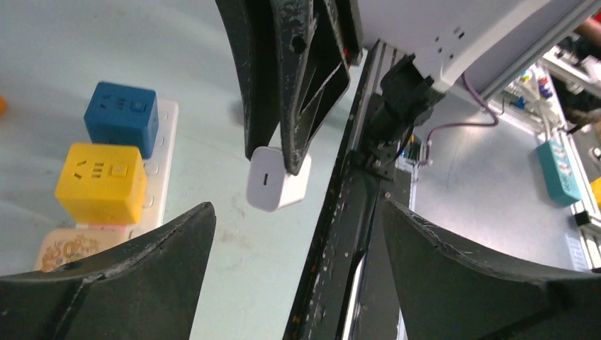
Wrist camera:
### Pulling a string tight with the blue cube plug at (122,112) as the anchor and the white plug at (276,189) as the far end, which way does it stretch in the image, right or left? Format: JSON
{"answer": "right"}

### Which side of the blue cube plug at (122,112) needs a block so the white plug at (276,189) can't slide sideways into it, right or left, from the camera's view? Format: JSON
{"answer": "right"}

